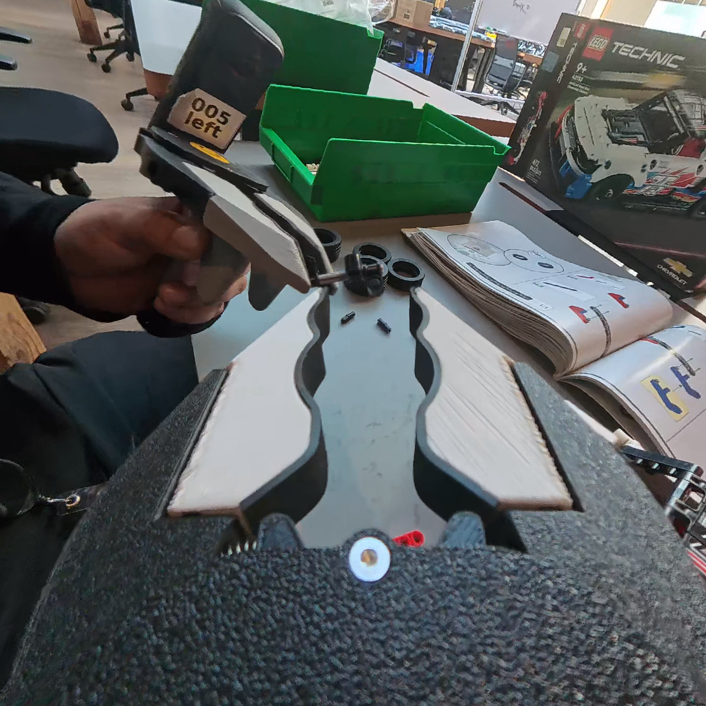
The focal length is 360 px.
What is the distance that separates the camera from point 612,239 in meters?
0.558

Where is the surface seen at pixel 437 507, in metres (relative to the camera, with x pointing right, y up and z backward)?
(0.018, -0.031, -0.076)

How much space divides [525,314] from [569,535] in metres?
0.302

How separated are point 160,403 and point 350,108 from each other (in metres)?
0.494

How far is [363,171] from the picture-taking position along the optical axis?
40.5 cm

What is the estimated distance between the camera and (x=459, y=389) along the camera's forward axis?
0.086 meters

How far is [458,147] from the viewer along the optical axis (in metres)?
0.432

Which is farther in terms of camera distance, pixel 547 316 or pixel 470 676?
pixel 547 316

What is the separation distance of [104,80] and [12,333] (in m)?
3.228

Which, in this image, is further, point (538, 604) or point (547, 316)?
point (547, 316)

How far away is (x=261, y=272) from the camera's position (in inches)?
8.62

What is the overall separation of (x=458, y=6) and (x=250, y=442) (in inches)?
238.78

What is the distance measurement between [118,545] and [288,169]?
1.552 ft

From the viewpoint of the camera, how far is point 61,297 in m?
0.244

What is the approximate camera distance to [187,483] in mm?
69

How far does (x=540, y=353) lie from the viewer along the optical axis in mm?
338

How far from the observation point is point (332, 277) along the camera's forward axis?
172mm

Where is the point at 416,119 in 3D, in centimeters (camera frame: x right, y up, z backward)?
(11.3, 41.0, -59.3)

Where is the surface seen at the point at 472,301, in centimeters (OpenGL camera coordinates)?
(13.0, 5.8, -37.6)

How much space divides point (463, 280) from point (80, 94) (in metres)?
3.483
